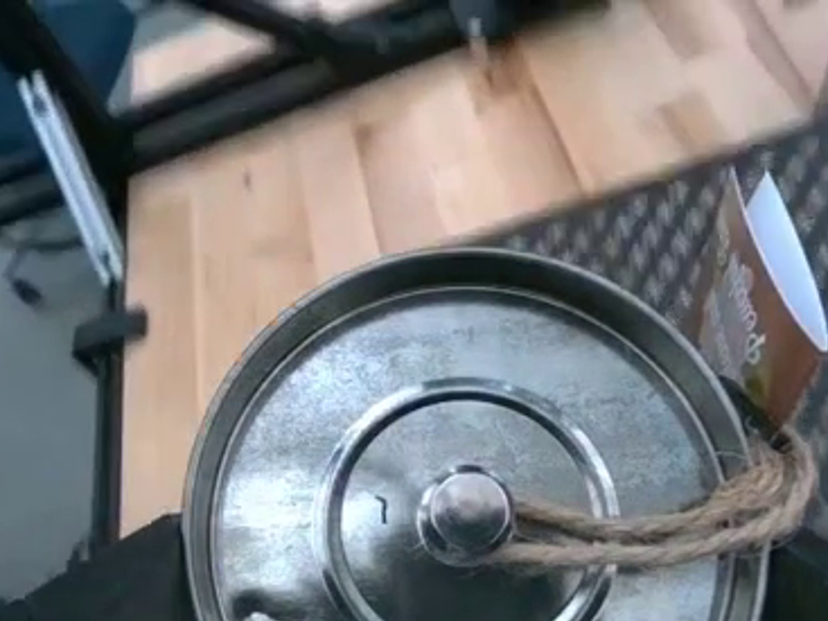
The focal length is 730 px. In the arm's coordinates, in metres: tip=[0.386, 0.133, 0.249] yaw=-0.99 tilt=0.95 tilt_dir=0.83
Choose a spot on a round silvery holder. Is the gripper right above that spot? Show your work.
Round silvery holder: pixel (468, 380)
Going straight down, the gripper lands at: (450, 535)
Error right in the picture ≈ 0.008 m
Error up in the picture ≈ 0.015 m
Picture right, in the arm's axes = (cos(yaw), sin(yaw)) = (cos(-0.99), sin(-0.99)) = (0.549, -0.836)
Picture up, in the arm's axes = (-sin(yaw), cos(yaw)) = (0.836, 0.549)
Move = error right × picture right + error up × picture up = 0.008 × (0.549, -0.836) + 0.015 × (0.836, 0.549) = (0.017, 0.002) m
Goal = tip + move = (0.386, 0.133) + (0.017, 0.002) = (0.403, 0.135) m
Length of the move = √(0.017² + 0.002²) = 0.017 m
Lined up (within 0.02 m)? 0.017 < 0.02, so yes
